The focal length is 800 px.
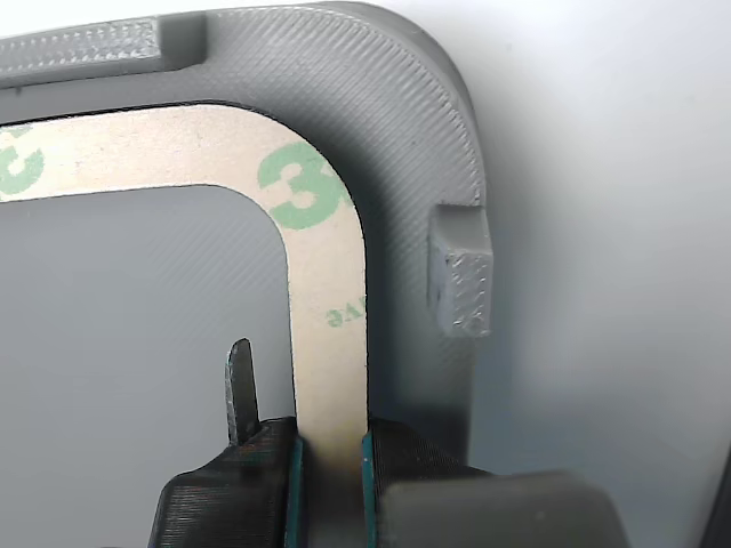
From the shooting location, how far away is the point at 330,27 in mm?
111

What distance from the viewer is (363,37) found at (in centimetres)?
11.2

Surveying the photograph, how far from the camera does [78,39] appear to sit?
0.095 metres
